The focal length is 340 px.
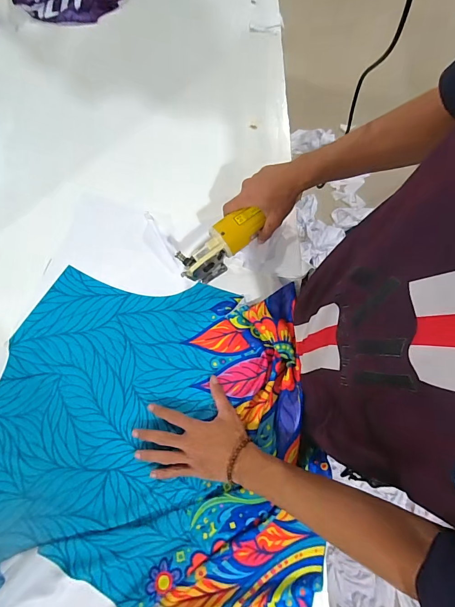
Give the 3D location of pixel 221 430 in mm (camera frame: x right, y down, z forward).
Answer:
(-9, 187, 509)

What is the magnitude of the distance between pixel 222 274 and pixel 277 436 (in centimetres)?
28.6

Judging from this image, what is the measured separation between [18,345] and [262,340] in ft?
1.36

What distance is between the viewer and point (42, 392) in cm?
55.4

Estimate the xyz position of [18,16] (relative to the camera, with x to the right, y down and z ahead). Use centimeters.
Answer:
(-48.3, -66.5, 74.3)

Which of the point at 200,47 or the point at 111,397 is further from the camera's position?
the point at 200,47

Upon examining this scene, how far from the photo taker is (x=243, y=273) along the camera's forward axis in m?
0.62

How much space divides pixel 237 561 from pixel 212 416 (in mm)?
202

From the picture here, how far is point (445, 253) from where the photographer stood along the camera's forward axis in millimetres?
232

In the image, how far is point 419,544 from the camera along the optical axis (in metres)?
0.36

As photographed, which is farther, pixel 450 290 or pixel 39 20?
pixel 39 20

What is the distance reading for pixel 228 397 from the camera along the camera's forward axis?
563mm

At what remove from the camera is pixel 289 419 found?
527mm

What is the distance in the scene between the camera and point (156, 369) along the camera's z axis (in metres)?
0.57

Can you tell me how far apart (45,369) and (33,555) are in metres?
0.26

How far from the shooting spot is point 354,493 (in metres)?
0.42

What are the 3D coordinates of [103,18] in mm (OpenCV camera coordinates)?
(-294, -675, 764)

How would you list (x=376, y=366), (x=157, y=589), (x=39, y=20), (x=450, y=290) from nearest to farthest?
(x=450, y=290), (x=376, y=366), (x=157, y=589), (x=39, y=20)

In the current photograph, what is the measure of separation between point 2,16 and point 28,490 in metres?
1.00

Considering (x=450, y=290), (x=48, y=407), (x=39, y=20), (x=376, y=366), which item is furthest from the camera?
(x=39, y=20)

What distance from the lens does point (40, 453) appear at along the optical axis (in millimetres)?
531

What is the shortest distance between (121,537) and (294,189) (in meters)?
0.56

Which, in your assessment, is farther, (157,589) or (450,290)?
(157,589)
